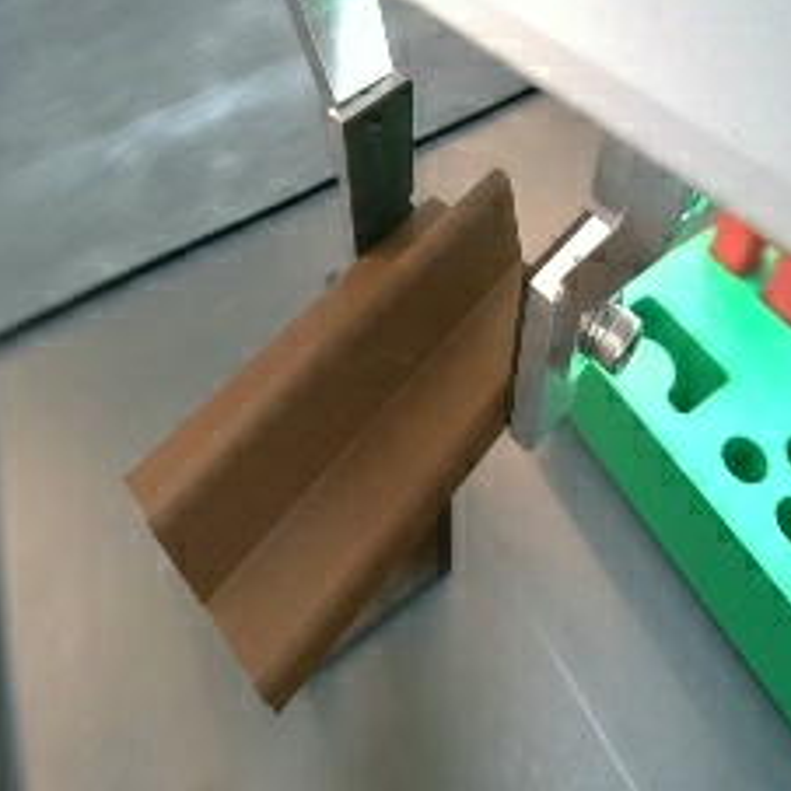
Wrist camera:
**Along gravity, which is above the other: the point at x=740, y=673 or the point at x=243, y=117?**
the point at x=243, y=117

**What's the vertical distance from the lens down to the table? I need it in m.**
0.272 m

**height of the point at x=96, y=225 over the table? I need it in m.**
0.030 m

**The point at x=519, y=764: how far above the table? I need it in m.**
0.000 m

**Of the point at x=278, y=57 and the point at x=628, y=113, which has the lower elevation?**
the point at x=278, y=57

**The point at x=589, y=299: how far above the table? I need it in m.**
0.201 m

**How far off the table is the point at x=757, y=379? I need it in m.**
0.049 m

